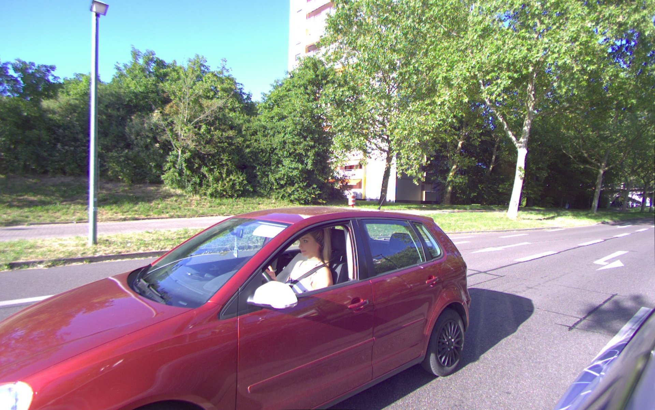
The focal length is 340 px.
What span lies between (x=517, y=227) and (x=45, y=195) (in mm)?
23928

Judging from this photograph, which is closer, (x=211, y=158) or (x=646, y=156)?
(x=211, y=158)

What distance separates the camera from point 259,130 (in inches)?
892

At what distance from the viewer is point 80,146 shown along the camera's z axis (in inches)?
719

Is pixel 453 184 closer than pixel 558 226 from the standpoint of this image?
No

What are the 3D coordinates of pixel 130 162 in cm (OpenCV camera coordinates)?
(-1072, -208, 1888)

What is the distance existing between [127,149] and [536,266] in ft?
66.6

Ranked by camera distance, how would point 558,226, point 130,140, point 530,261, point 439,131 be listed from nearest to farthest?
point 530,261 < point 130,140 < point 558,226 < point 439,131

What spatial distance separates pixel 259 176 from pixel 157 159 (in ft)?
19.4

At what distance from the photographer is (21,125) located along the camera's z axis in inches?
675

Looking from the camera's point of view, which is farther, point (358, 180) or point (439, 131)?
point (358, 180)

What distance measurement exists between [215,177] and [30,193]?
850 centimetres

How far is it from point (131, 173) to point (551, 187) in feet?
179

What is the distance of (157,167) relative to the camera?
1947cm

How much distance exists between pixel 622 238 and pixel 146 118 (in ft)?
82.3

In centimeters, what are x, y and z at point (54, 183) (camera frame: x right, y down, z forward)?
(-1334, -85, 1681)

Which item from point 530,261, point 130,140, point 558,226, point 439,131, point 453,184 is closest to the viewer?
point 530,261

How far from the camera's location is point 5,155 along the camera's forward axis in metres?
16.7

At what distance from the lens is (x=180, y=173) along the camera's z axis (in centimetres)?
1958

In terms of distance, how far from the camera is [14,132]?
1622 centimetres

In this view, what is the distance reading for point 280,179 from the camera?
22.1 meters

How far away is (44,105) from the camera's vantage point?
2058cm

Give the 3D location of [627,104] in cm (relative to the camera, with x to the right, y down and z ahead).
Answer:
(2022, -618, 2253)
